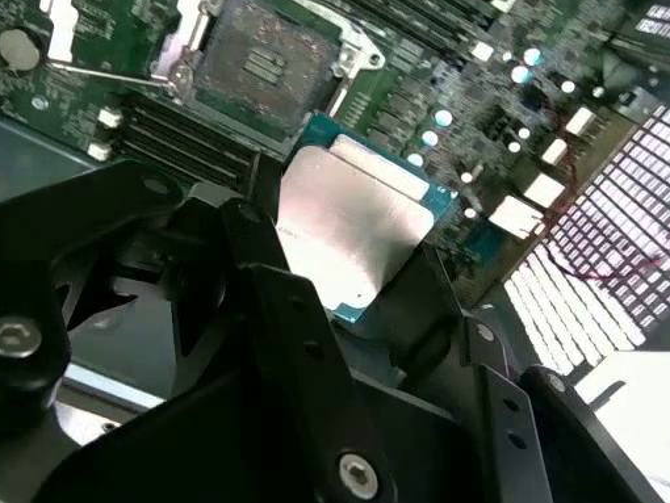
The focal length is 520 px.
Question: Quick one: depth of the surface at <403, 151>?
Answer: 28.9 centimeters

Question: I want to know how far the bare contact field located at <263, 57> is from the camera.
Answer: 25.9 centimeters

Question: Tell me the distance from the viewpoint to the cpu located at <351, 226>.
Answer: 14.5 centimeters

